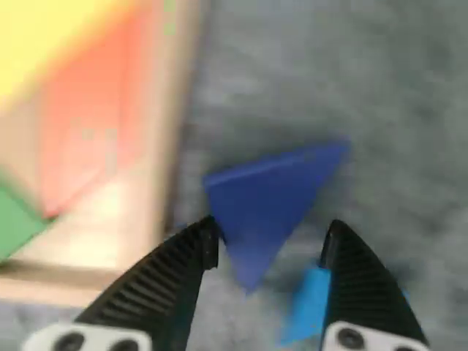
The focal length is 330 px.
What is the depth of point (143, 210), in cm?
11.3
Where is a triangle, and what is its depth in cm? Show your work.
Position in the image: (266, 198)
Edges: (226, 168), (301, 221)
Size in pixels = √((301 - 226)² + (221 - 168)²) = 92 px
Actual size ≈ 3.0 cm
Depth = focal length × actual size / size in pixels = 330 × 3.0 / 92 = 10.8 cm
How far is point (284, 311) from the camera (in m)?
0.131
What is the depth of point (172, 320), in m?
0.082
